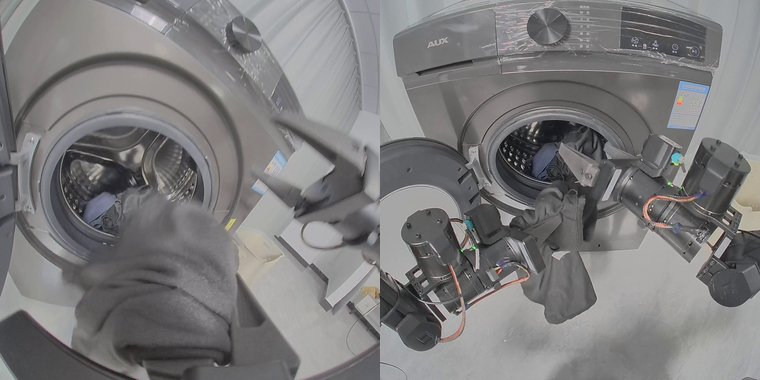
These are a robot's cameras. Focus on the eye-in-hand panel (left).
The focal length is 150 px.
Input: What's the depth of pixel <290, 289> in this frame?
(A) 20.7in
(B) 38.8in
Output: B
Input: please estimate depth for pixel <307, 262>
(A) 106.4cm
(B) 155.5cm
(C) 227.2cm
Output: B
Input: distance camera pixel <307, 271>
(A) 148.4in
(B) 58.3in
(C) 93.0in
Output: B
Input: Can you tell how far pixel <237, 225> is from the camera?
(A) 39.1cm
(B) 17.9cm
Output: A
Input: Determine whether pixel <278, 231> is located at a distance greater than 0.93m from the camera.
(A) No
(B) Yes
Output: B
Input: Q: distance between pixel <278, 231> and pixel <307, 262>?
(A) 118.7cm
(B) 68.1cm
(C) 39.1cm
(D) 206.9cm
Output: B
